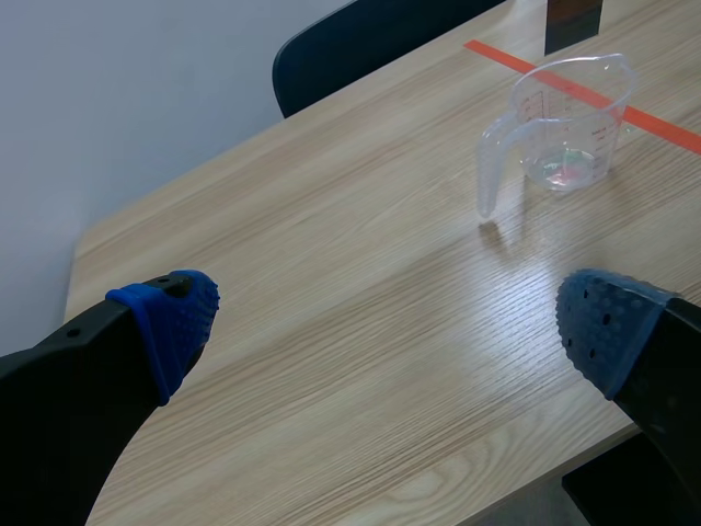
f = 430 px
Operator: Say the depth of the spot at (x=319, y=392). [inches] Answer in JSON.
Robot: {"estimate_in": 13.6}
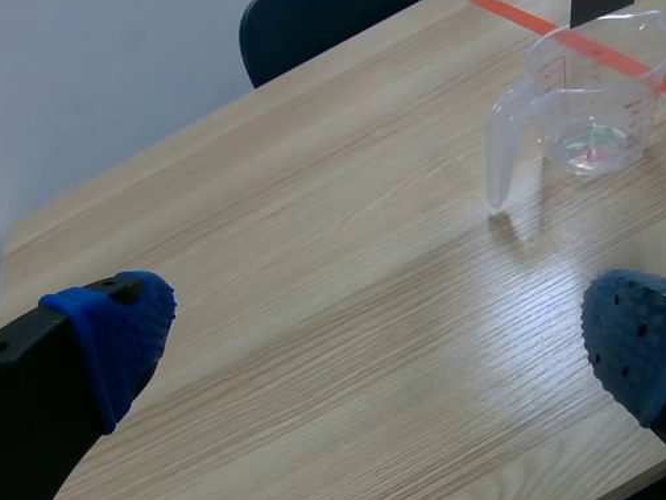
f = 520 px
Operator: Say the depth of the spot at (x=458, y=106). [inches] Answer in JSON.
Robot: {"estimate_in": 20.1}
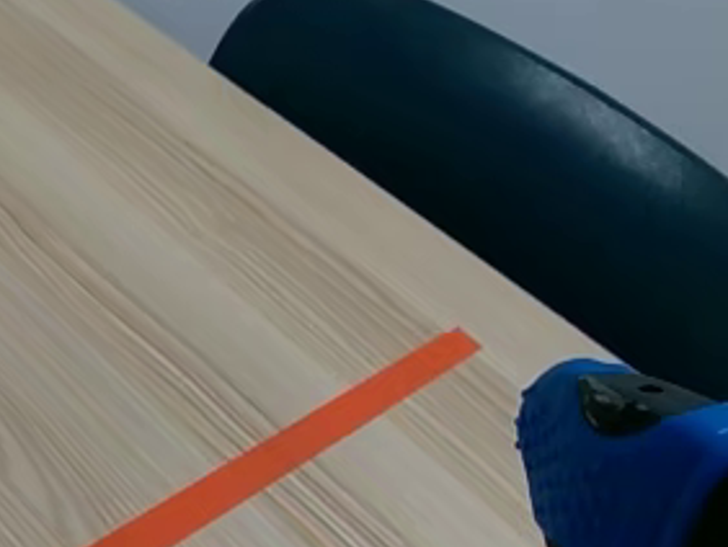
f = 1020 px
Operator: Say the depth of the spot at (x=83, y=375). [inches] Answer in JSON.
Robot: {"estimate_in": 18.0}
